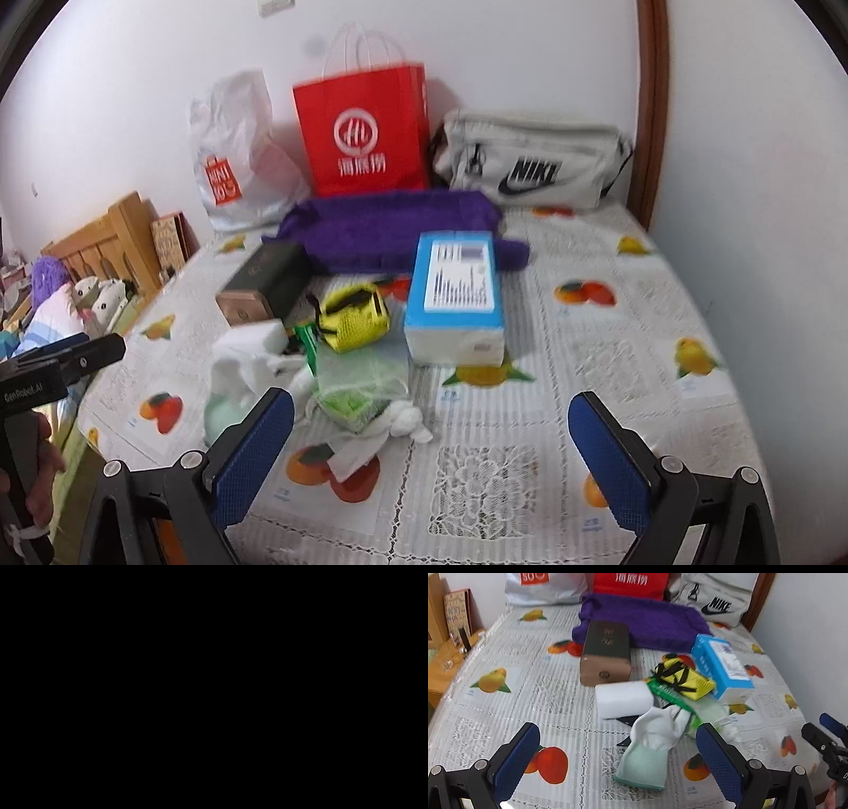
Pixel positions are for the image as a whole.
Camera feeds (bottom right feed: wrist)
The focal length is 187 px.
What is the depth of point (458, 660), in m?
0.52
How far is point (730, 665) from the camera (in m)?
0.33
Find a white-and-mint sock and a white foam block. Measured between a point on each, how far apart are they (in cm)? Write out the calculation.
White-and-mint sock: pixel (651, 745), depth ≈ 23.2 cm
White foam block: pixel (624, 703), depth ≈ 26.0 cm
Difference in the image plane ≈ 6.5 cm
Depth difference = 26.0 − 23.2 = 2.8 cm
Straight-line distance = √(difference in the image plane² + depth difference²) = √(6.5² + 2.8²) = 7.1 cm
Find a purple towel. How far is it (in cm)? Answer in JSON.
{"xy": [643, 625], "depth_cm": 48.9}
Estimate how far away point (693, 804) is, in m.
0.19
